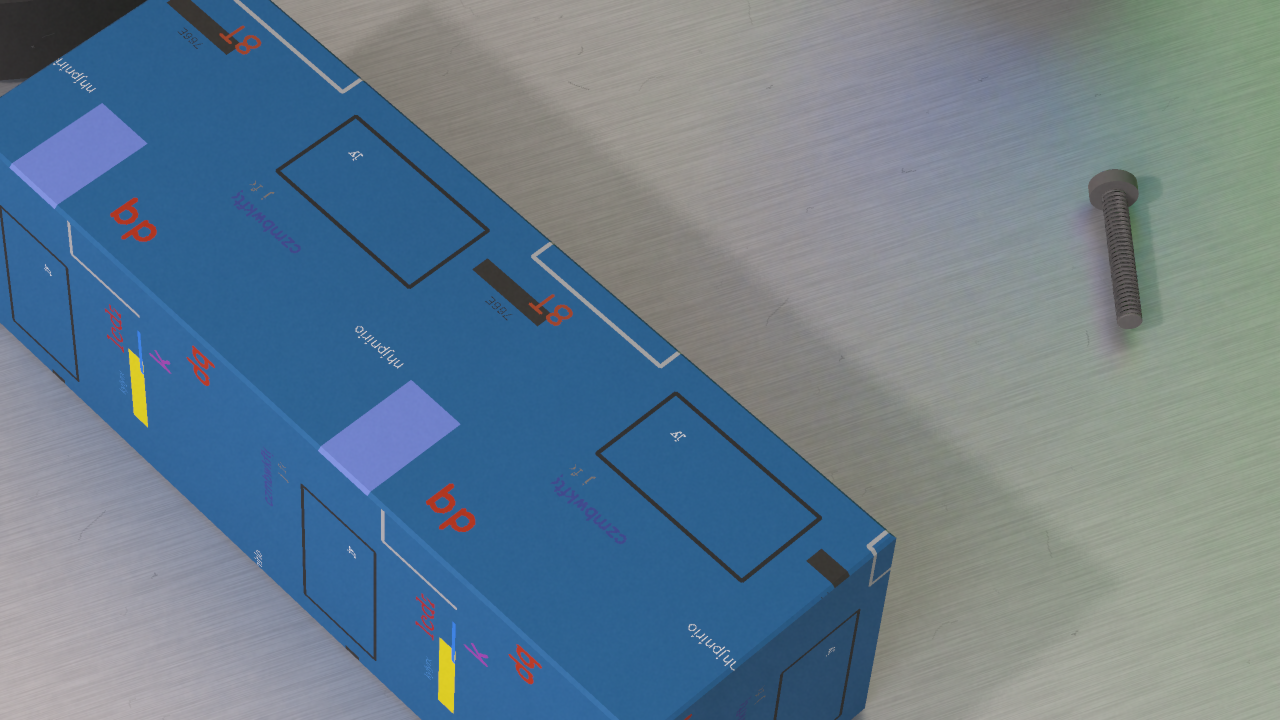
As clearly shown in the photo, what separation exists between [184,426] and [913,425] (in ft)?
0.538

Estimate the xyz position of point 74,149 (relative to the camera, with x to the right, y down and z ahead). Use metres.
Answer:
(-0.119, -0.044, 0.868)

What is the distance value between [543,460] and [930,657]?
109mm

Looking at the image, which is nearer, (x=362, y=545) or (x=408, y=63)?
(x=362, y=545)

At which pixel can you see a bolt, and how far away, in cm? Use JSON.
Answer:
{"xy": [1115, 205], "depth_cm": 94.9}

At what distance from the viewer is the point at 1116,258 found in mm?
941

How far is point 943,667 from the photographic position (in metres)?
0.883

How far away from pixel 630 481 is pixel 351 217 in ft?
0.285

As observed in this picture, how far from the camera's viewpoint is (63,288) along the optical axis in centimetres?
88.1

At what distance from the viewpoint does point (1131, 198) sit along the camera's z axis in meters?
0.955

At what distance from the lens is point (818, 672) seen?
2.753 ft

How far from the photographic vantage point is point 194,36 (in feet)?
2.912

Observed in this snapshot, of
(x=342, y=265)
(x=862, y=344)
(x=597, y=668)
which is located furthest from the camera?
(x=862, y=344)

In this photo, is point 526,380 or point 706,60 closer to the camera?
point 526,380

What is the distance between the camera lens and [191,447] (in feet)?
2.881

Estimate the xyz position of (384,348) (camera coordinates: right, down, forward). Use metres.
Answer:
(-0.052, -0.002, 0.842)

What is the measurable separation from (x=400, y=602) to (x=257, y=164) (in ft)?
0.328

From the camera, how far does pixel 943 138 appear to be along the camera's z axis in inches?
38.14
